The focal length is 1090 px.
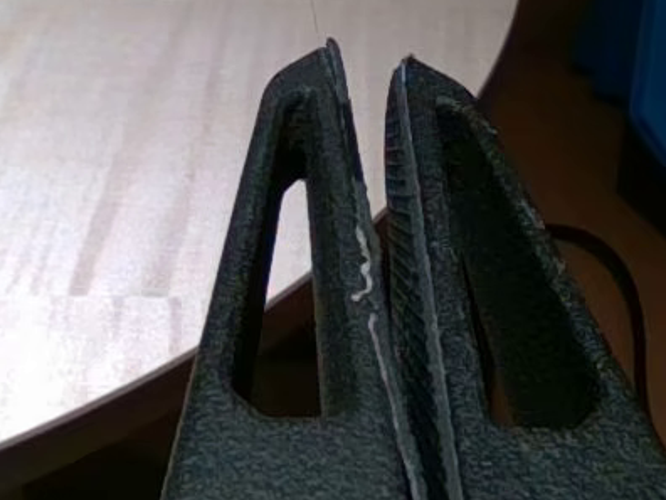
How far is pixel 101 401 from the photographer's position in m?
0.25

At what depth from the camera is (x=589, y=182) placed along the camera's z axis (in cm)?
72.8

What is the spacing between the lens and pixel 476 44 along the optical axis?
0.33 m

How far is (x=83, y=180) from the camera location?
0.29 meters

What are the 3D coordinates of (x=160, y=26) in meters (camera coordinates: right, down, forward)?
(-0.055, -0.072, 0.338)

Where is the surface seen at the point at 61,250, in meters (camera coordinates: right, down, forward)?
(-0.070, -0.001, 0.278)

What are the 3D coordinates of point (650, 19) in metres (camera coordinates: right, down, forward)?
(0.198, -0.145, 0.667)

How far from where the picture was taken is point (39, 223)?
28.4 centimetres

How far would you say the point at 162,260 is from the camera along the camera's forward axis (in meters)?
0.28

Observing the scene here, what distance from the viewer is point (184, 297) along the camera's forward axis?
0.27 meters

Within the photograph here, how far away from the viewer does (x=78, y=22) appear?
338 mm

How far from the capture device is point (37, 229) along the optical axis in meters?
0.28
